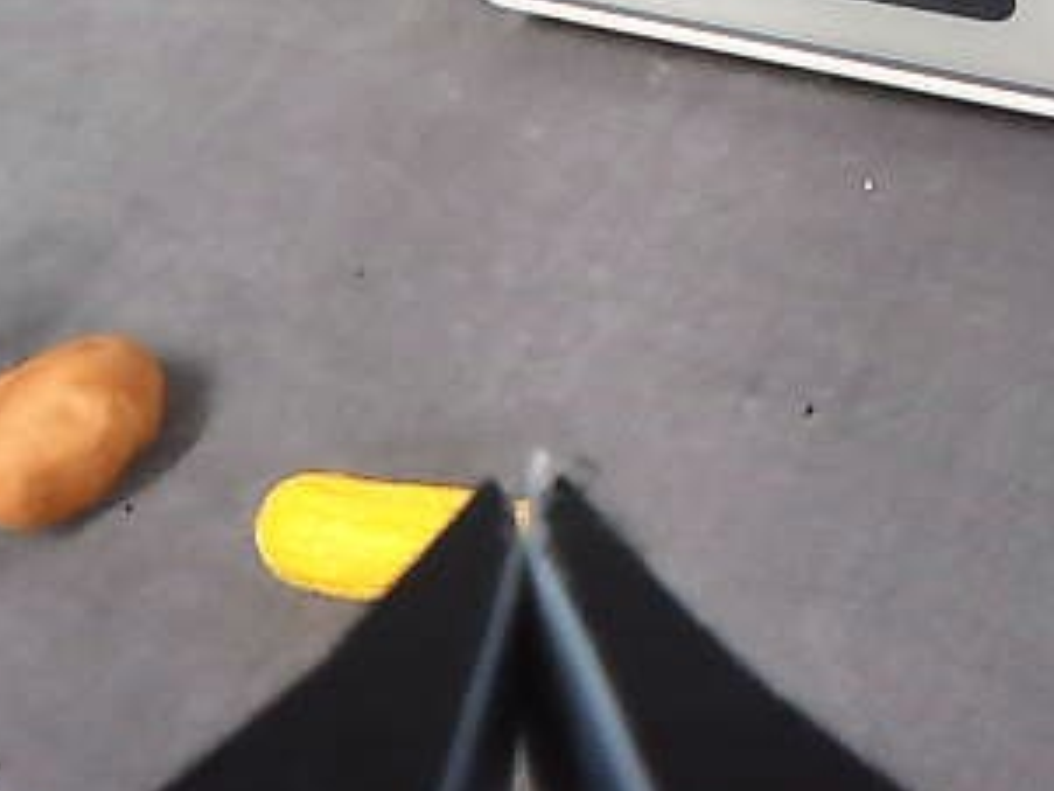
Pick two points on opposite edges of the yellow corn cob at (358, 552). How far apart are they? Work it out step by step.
True size ≈ 4.3 cm
Endpoints: (353, 596), (367, 477)
Size in the image = √((367 - 353)² + (596 - 477)²) = 120 px
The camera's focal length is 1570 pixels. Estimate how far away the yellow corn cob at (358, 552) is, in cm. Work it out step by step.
Distance from the camera = focal length × true size / size in the image = 1570 × 4.3 / 120 = 56.3 cm
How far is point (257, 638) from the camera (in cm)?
59.3
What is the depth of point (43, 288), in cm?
74.7
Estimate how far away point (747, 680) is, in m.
0.096
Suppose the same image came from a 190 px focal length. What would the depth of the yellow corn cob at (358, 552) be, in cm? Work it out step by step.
Distance from the camera = focal length × true size / size in the image = 190 × 4.3 / 120 = 6.8 cm
